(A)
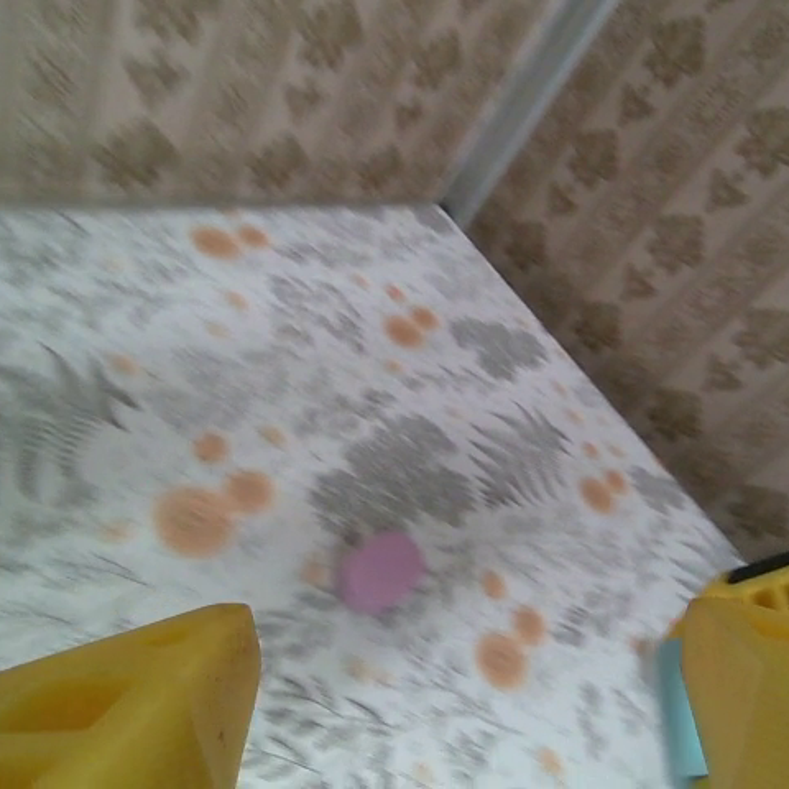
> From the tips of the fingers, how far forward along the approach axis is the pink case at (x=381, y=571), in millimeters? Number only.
243
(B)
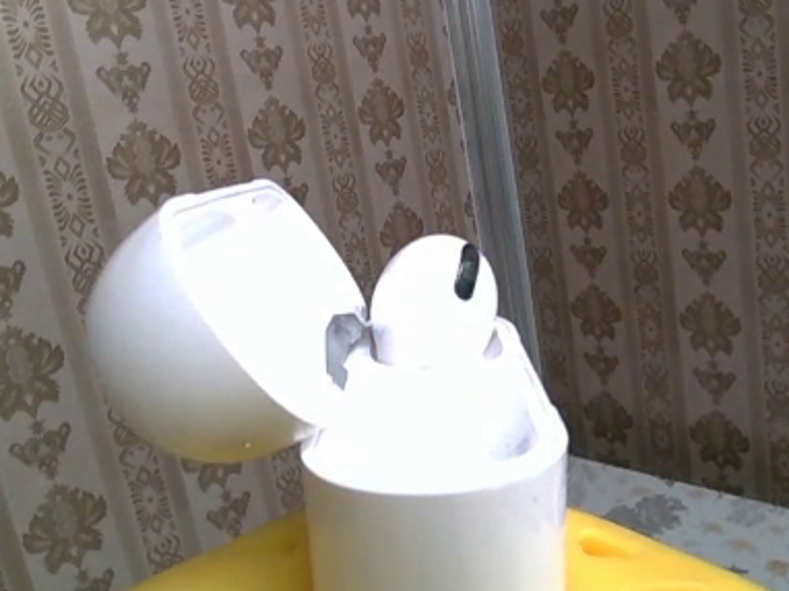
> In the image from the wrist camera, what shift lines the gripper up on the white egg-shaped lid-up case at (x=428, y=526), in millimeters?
1 to the left, 30 up
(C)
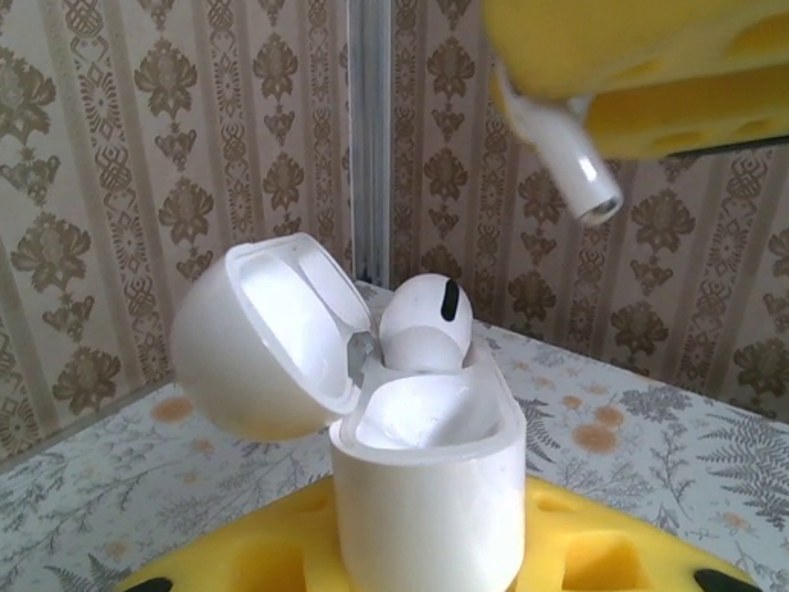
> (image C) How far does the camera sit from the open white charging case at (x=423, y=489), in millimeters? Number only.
57
